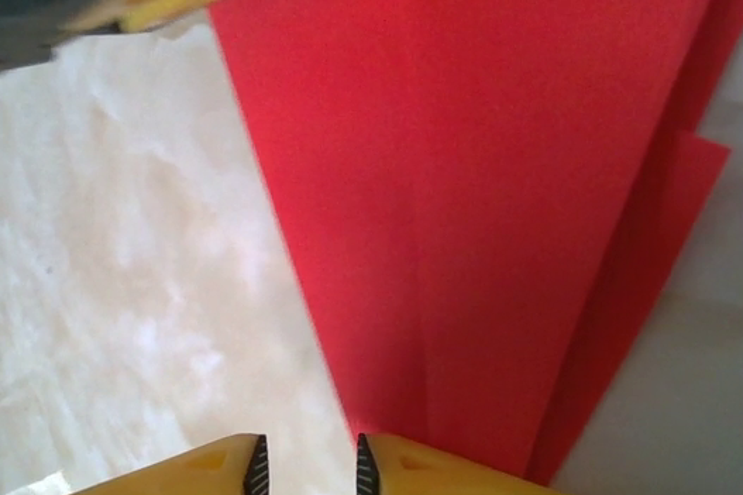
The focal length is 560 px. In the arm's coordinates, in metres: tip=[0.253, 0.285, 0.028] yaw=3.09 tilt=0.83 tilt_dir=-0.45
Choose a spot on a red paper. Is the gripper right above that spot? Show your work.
Red paper: pixel (684, 164)
Where the gripper would land: (371, 430)
Gap right in the image: about 0.046 m
Gap up in the image: about 0.049 m
Image right, in the arm's axes = (cos(yaw), sin(yaw)) = (cos(3.09), sin(3.09)) = (-0.999, 0.052)
Image up, in the arm's axes = (-sin(yaw), cos(yaw)) = (-0.052, -0.999)
Move = gap right * image right + gap up * image up = 0.046 * (-0.999, 0.052) + 0.049 * (-0.052, -0.999) = (-0.049, -0.047) m
New position = tip + move = (0.253, 0.285) + (-0.049, -0.047) = (0.204, 0.238) m
Length of the move = sqrt((-0.049)^2 + (-0.047)^2) = 0.068 m
Lined up (within 0.02 m)? 0.068 >= 0.02, so no
